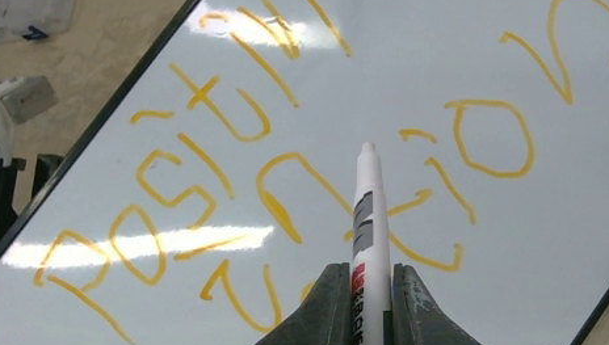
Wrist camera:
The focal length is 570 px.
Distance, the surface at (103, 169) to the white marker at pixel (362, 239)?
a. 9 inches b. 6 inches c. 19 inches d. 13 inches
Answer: a
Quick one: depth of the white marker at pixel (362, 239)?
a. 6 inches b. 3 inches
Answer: a
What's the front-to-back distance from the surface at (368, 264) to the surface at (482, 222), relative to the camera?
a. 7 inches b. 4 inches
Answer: a
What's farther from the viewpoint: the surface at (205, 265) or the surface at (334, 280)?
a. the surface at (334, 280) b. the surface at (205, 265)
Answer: b
